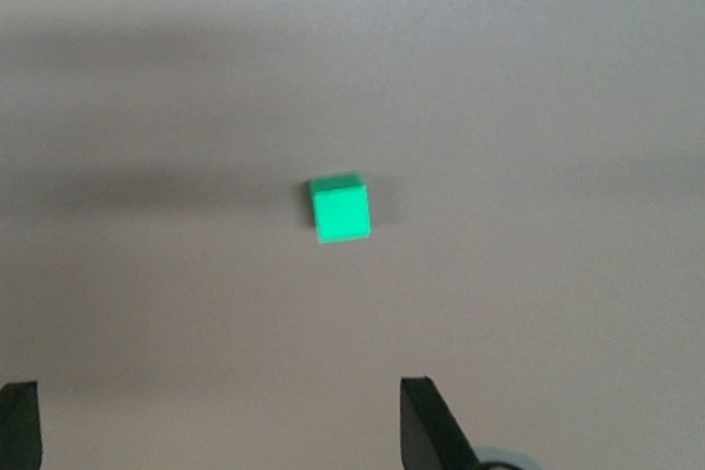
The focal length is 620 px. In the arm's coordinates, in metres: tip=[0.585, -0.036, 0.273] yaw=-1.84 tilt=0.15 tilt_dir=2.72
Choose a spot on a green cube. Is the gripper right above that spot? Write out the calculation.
Green cube: pixel (340, 199)
Going straight down, the gripper lands at: (250, 149)
Gap right in the picture ≈ 0.060 m
Gap up in the picture ≈ -0.029 m
Picture right, in the arm's axes = (cos(yaw), sin(yaw)) = (cos(-1.84), sin(-1.84)) = (-0.266, -0.964)
Picture up, in the arm's axes = (-sin(yaw), cos(yaw)) = (0.964, -0.266)
Move = gap right × picture right + gap up × picture up = 0.060 × (-0.266, -0.964) + (-0.029) × (0.964, -0.266) = (-0.044, -0.050) m
New position = tip + move = (0.585, -0.036) + (-0.044, -0.050) = (0.541, -0.086) m
Length of the move = √((-0.044)² + (-0.050)²) = 0.067 m
Lined up (within 0.02 m)? 0.067 ≥ 0.02, so no
